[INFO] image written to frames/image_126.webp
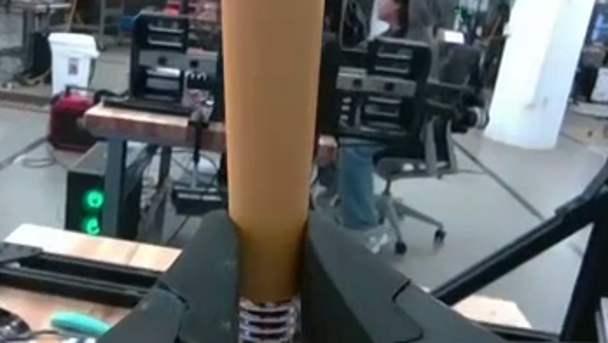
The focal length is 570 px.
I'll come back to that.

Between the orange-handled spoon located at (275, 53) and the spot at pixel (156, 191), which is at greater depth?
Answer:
The spot at pixel (156, 191).
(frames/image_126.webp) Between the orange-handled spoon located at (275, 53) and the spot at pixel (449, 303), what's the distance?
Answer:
About 0.66 meters.
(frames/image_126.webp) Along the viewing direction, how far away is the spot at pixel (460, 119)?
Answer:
About 1.63 meters.
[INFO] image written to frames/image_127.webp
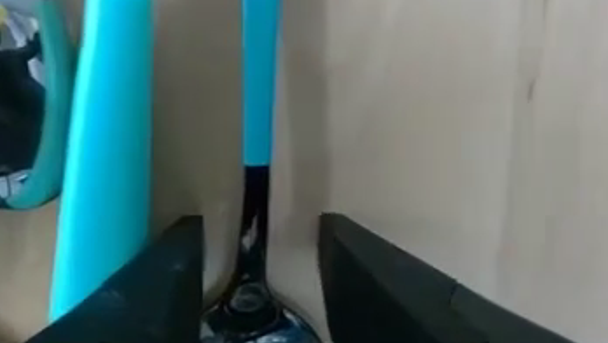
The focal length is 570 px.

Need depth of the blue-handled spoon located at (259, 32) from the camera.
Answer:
About 0.09 meters.
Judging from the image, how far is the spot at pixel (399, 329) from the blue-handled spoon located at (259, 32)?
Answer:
About 0.05 meters.
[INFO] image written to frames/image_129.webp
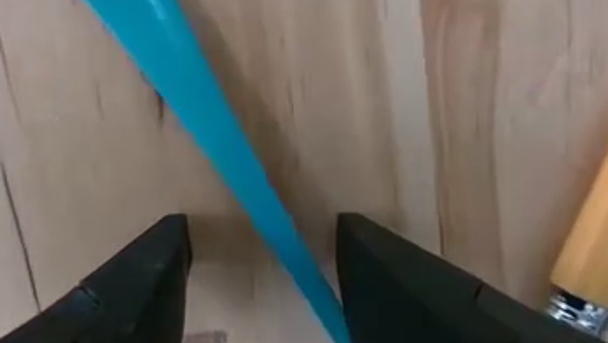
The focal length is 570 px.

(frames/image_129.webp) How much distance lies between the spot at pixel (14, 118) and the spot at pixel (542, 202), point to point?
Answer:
About 0.10 meters.
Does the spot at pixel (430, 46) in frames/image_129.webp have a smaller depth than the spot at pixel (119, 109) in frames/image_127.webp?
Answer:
No.
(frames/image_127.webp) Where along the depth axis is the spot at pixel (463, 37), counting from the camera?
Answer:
About 0.10 meters.
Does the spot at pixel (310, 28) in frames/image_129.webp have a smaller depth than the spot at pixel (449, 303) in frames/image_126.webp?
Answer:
Yes.
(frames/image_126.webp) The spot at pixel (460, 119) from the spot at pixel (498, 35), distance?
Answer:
About 4.04 meters.
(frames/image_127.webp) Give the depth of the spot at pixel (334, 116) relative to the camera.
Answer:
About 0.10 meters.
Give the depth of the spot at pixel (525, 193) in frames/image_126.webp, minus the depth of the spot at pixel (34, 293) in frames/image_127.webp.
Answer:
4.22 meters.
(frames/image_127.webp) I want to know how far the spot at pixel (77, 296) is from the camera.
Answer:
About 0.08 meters.
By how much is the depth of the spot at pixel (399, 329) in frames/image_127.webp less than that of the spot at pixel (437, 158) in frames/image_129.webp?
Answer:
0.04 meters.
